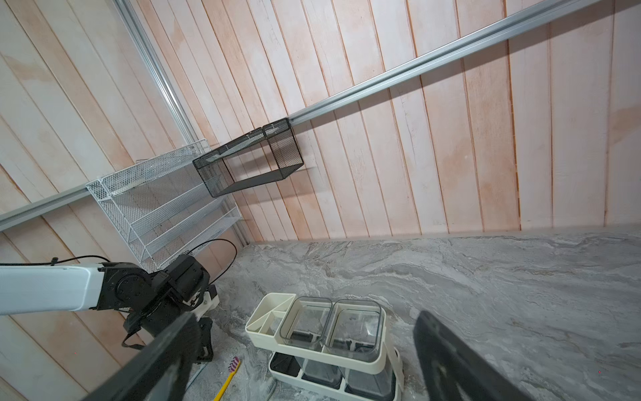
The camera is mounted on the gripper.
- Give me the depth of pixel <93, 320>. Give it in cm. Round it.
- approximately 59 centimeters
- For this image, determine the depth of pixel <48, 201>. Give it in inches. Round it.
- approximately 22 inches
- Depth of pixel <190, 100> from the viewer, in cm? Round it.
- approximately 84 centimeters
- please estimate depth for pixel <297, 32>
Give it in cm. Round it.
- approximately 56 centimeters
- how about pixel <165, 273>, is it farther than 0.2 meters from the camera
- yep
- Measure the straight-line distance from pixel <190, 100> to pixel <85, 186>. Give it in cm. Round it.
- approximately 42 centimeters
